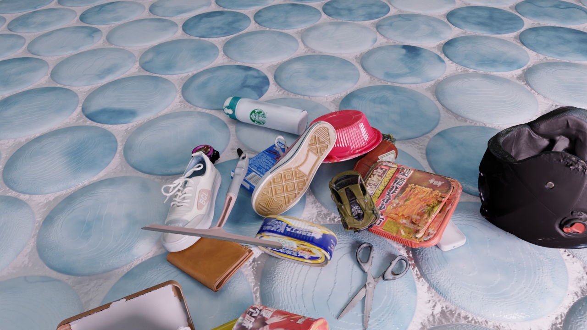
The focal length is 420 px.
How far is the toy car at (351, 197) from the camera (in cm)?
78.7
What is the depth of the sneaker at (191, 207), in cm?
84.9
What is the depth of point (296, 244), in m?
0.752
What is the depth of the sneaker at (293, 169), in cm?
89.5
